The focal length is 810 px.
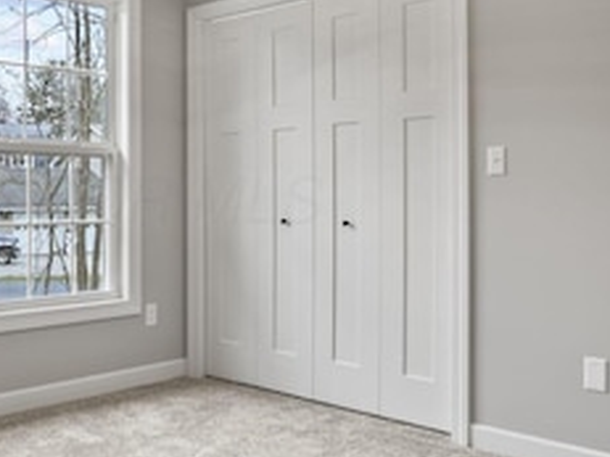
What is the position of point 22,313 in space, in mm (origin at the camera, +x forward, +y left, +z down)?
(3804, 1389, 417)

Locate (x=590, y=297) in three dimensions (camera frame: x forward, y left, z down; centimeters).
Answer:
(336, -105, 25)

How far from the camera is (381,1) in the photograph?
12.8 feet

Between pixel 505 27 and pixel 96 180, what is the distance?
2.18m

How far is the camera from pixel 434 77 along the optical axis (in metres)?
3.77

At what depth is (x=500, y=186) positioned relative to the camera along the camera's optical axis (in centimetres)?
355

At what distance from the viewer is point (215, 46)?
4580 mm

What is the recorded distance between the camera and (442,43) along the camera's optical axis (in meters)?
3.73

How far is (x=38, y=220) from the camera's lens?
4.00 meters

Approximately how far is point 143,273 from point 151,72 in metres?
1.13

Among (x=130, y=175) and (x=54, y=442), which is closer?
(x=54, y=442)

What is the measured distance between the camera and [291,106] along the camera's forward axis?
14.0 ft

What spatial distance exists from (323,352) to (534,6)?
1.89 metres

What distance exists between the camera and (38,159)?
13.1 ft

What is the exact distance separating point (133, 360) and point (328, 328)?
43.0 inches

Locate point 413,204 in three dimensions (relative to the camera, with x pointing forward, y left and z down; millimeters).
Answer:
(3868, -465, -114)

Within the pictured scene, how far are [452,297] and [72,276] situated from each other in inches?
75.7

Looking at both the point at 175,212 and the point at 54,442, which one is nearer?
the point at 54,442

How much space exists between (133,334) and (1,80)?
1.55 meters

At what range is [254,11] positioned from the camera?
439 cm
